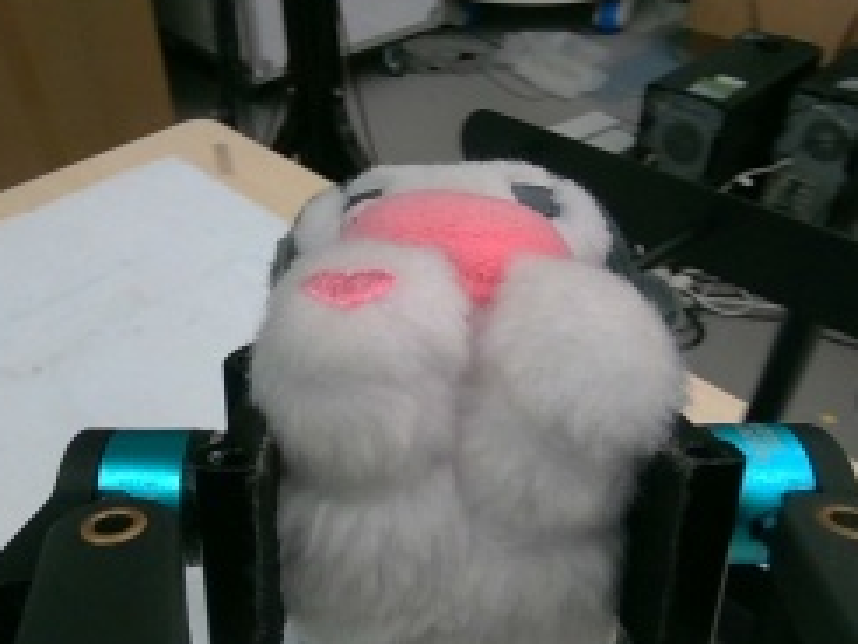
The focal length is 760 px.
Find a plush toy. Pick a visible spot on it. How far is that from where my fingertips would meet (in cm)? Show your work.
Where the fingertips would meet: pixel (413, 411), depth ≈ 11.2 cm
Plush toy: pixel (460, 421), depth ≈ 8.3 cm
Forward = object depth - fingertip depth = 8.3 - 11.2 = -2.9 cm
Right of the fingertips ≈ 0.3 cm
Down from the fingertips ≈ -0.1 cm
Total distance = √(forward² + right² + down²) = √((-2.9)² + 0.3² + (-0.1)²) = 2.9 cm
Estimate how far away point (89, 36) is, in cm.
187.8
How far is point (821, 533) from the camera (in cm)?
6.7
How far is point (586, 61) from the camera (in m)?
2.501
